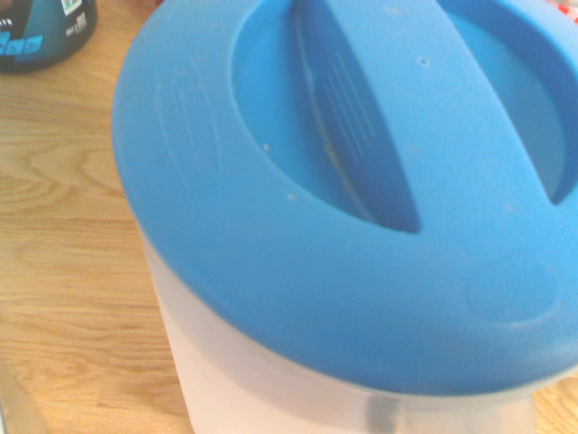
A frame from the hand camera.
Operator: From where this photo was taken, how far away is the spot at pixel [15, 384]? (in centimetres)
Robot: Approx. 31.6 cm.
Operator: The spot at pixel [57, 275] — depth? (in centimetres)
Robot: Approx. 35.6 cm.
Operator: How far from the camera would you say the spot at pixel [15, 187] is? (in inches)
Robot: Approx. 15.3 in.
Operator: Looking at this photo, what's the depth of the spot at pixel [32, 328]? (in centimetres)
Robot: Approx. 33.5 cm.
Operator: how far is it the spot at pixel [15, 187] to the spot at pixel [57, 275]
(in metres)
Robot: Approx. 0.079 m.
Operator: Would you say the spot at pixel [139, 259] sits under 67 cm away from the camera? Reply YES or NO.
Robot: YES.
